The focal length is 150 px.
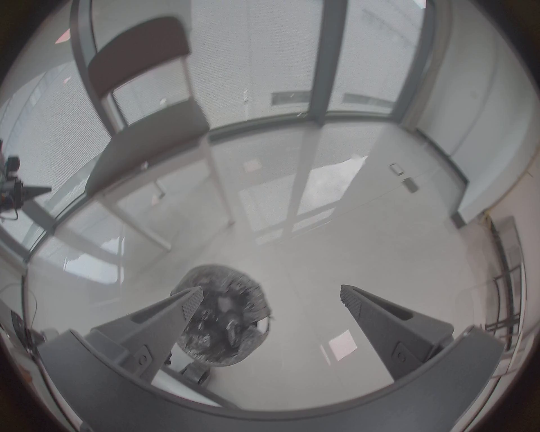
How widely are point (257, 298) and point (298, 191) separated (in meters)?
0.584

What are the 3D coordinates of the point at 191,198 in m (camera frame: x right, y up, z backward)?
(-0.426, 0.095, -0.726)

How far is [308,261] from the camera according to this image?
0.570 m

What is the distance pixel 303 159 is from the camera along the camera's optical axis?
2.918ft

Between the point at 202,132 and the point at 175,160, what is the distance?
100 millimetres

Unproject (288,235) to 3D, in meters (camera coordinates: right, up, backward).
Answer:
(0.079, -0.083, -0.630)

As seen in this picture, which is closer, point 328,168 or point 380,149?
point 328,168

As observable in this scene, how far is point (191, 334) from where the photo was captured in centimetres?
27.2

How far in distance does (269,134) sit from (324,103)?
52.4cm

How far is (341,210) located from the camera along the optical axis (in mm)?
695

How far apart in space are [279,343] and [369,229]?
0.646 metres

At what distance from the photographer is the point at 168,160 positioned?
29.5cm

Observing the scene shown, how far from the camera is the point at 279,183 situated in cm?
78.0

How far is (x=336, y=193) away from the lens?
0.752 m

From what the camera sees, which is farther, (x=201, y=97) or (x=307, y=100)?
(x=307, y=100)

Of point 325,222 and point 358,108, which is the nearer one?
point 325,222

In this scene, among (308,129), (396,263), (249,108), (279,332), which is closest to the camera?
(279,332)

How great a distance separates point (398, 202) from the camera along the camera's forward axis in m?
0.731

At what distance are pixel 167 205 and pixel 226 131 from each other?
67.2 centimetres

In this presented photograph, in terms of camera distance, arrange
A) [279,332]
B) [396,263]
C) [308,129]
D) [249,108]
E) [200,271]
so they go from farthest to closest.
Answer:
1. [308,129]
2. [249,108]
3. [396,263]
4. [279,332]
5. [200,271]

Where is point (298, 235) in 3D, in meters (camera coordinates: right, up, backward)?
(0.125, -0.085, -0.629)

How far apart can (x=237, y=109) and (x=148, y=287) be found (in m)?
1.225

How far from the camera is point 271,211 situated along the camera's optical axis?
2.269ft
